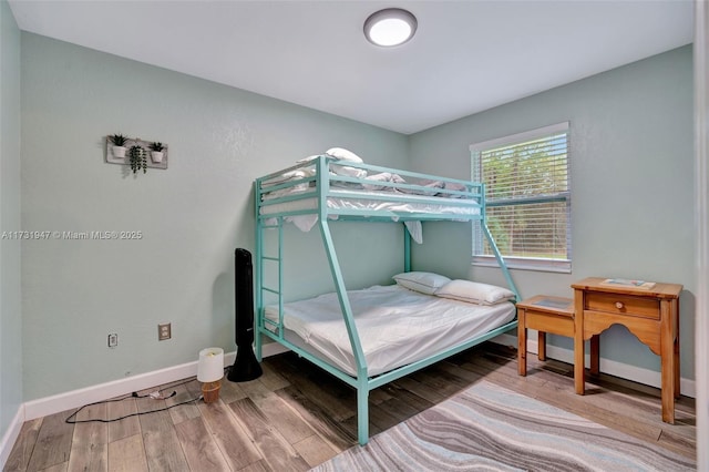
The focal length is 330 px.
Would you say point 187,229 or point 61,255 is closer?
point 61,255

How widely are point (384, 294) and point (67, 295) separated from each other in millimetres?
2440

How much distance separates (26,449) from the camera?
5.49 feet

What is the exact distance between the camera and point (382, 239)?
376 centimetres

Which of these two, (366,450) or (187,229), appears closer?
(366,450)

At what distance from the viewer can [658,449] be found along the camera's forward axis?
1.64m

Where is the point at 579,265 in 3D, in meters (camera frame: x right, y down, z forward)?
(1.82, 0.24, 2.63)

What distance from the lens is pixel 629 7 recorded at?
1792 millimetres

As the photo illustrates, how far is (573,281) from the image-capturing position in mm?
2658

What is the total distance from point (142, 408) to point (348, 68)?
105 inches

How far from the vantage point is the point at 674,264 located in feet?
7.22

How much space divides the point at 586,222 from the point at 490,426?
1768 millimetres

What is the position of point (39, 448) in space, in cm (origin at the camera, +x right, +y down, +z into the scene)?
(-162, 109, 168)

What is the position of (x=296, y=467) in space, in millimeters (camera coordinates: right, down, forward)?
(-275, 1092, 1542)

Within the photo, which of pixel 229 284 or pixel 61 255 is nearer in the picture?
pixel 61 255

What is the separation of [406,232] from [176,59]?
280 cm

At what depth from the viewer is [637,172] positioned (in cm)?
235

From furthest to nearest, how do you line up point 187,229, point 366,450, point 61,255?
1. point 187,229
2. point 61,255
3. point 366,450

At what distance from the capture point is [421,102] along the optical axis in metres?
3.04

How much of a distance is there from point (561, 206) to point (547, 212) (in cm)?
11

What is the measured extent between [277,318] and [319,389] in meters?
0.62

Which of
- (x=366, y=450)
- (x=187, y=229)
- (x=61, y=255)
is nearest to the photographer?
(x=366, y=450)

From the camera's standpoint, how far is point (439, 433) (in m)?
1.79
